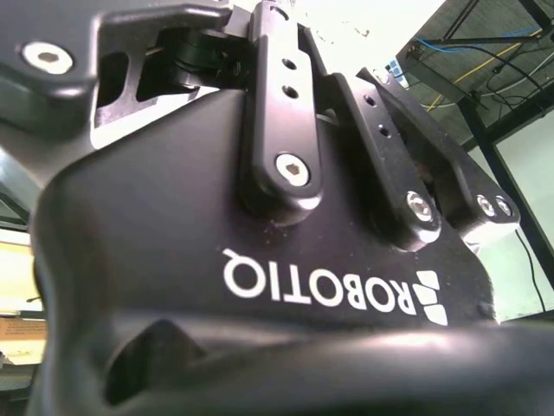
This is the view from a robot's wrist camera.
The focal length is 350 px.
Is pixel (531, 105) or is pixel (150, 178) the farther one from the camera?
pixel (531, 105)
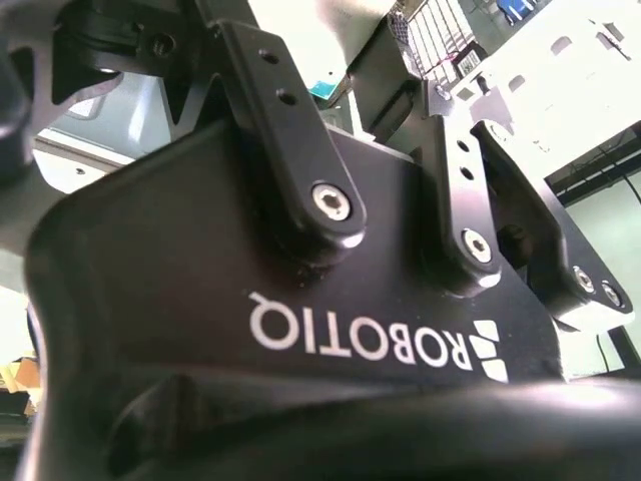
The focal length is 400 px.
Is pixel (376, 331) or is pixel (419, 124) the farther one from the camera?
pixel (419, 124)
